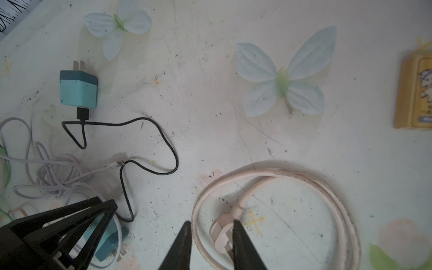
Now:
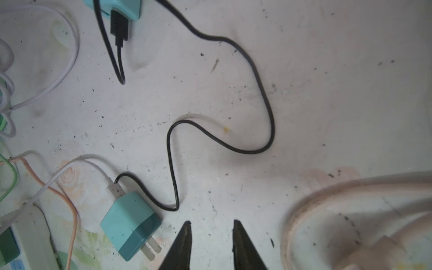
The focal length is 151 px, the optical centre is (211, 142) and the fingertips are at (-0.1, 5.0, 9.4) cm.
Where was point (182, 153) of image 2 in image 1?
[131, 180]
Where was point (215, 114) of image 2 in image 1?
[146, 153]
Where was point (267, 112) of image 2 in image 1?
[171, 149]
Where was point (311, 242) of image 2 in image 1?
[210, 219]
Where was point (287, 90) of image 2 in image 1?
[179, 133]
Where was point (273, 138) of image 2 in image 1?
[178, 162]
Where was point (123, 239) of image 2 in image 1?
[98, 246]
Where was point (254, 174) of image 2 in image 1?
[173, 184]
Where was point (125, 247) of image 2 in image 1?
[100, 251]
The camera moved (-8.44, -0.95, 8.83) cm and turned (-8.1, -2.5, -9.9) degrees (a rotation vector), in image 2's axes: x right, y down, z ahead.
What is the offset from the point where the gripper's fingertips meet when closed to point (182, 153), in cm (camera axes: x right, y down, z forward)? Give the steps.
In image 1: (131, 180)
Lens distortion: small
Without the rotation = (131, 180) rotated by (8.1, 2.5, 9.9) degrees = (137, 144)
Parallax in x = 137 - 182 = -45 px
Pixels from centre = 137 - 211 = -74 px
Depth = (focal length · move right - pixels from centre · move ahead) / parallax = (151 · (-8.44) - (-74) · 8.83) / (-45) = (-1274.44 - (-653.42)) / (-45) = -621.02 / (-45) = 13.8 cm
Right of the camera = (x - centre x) · depth / focal length = (182 - 211) · 13.8 / 151 = -2.7 cm
Down from the camera = (y - centre y) · depth / focal length = (153 - 142) · 13.8 / 151 = 1.0 cm
Offset = (right, down, depth) - fingertips = (-2.7, 1.0, 13.8) - (-0.1, 5.0, 9.4) = (-2.6, -4.0, 4.4) cm
Would the fingertips close on that exact spot? no
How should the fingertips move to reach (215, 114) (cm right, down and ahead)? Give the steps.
In image 1: (146, 153)
Lens distortion: small
Without the rotation = (146, 153) rotated by (8.1, 2.5, 9.9) degrees = (154, 121)
Parallax in x = 154 - 215 = -61 px
Pixels from centre = 154 - 211 = -57 px
Depth = (focal length · move right - pixels from centre · move ahead) / parallax = (151 · (-8.44) - (-57) · 8.83) / (-61) = (-1274.44 - (-503.31)) / (-61) = -771.13 / (-61) = 12.6 cm
Right of the camera ≈ 0.3 cm
Down from the camera ≈ -2.1 cm
Offset = (right, down, depth) - fingertips = (0.3, -2.1, 12.6) - (-0.1, 5.0, 9.4) = (0.4, -7.1, 3.2) cm
Would the fingertips close on that exact spot? no
